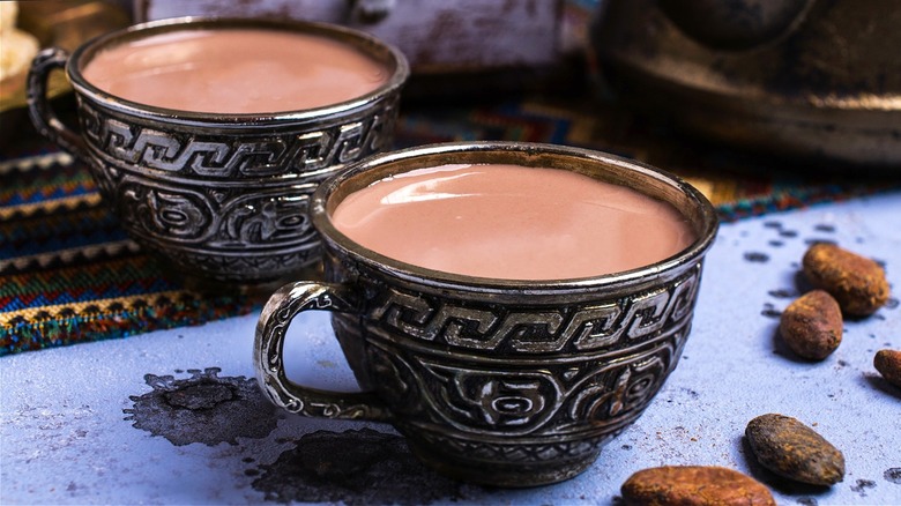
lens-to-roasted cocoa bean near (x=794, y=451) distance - 37.2 cm
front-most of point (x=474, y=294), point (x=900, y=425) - point (x=474, y=294)
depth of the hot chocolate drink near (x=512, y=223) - 38.3 cm
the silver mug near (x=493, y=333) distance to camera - 33.7 cm
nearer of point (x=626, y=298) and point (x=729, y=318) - point (x=626, y=298)
